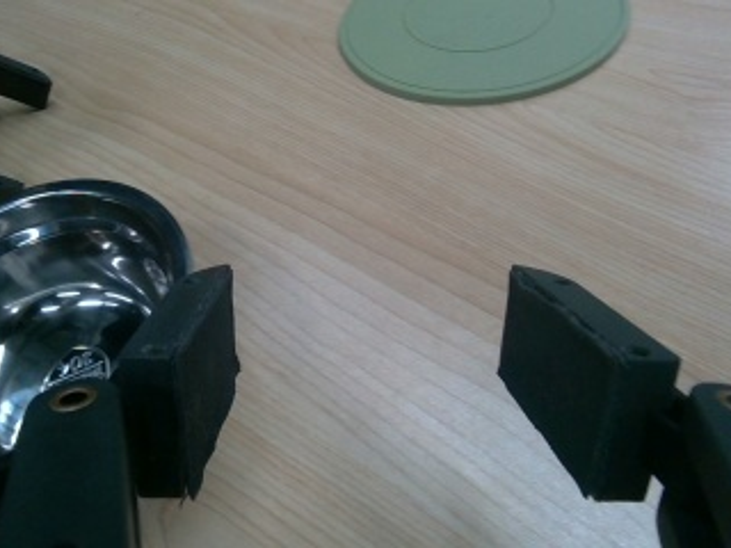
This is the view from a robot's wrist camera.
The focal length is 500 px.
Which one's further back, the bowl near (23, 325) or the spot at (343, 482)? bowl near (23, 325)
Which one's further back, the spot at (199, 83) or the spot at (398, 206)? spot at (199, 83)
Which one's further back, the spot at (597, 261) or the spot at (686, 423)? spot at (597, 261)
